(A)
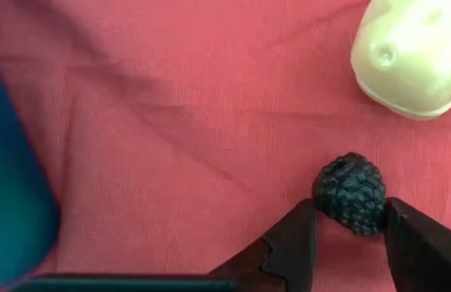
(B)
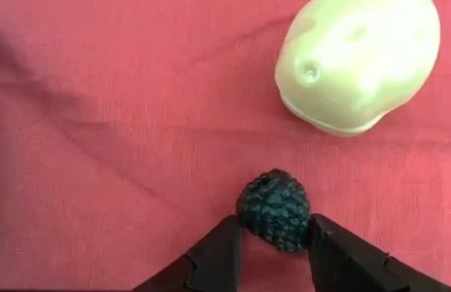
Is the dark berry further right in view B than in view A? no
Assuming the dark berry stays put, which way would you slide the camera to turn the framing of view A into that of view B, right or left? right
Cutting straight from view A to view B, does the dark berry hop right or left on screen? left
